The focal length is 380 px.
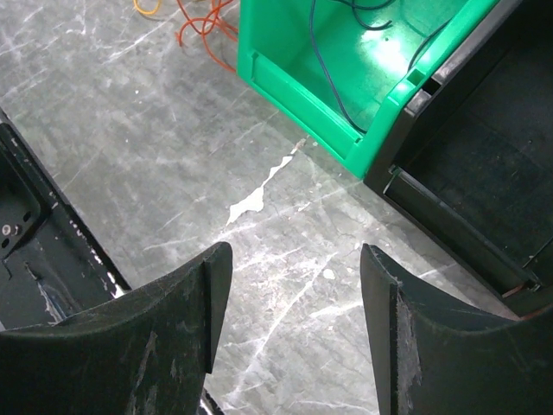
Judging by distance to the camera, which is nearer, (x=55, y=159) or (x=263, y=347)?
(x=263, y=347)

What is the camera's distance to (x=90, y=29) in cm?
37.2

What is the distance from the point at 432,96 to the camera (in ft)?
0.575

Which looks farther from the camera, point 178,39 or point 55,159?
point 55,159

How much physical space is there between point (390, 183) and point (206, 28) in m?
0.216

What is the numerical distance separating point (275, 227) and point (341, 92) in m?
0.112

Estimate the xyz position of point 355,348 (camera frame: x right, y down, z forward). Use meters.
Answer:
(0.055, 0.098, 0.256)

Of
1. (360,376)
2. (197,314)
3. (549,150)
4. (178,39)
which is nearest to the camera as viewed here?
(197,314)

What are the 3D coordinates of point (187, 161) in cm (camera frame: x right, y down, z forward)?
(-7.4, -3.8, 31.9)

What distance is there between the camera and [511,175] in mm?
226

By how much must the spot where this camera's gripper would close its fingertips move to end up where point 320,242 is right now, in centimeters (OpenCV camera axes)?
(2.5, 0.7, 12.2)

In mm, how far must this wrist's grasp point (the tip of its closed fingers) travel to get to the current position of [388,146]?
91

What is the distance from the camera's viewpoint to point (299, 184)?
0.281m

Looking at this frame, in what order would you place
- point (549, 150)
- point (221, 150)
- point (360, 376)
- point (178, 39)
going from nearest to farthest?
point (549, 150)
point (360, 376)
point (221, 150)
point (178, 39)

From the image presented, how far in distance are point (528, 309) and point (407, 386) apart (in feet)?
0.513

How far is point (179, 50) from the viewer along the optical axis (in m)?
0.332

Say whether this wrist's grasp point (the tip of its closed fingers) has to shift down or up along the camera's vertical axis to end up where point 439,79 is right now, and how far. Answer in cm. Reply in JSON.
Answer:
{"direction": "up", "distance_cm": 8.0}

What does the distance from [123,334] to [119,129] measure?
31.7cm

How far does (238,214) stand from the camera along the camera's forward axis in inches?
11.72

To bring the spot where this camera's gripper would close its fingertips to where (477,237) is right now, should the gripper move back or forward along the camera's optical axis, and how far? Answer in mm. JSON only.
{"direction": "forward", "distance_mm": 42}

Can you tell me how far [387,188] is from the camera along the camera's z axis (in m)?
0.220

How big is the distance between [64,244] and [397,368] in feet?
1.151

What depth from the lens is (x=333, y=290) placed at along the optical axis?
265 mm

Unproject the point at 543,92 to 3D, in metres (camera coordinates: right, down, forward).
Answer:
(0.171, -0.074, 0.224)

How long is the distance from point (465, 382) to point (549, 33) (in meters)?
0.267

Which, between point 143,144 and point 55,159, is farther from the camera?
point 55,159

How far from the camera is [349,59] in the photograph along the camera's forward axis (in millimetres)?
273
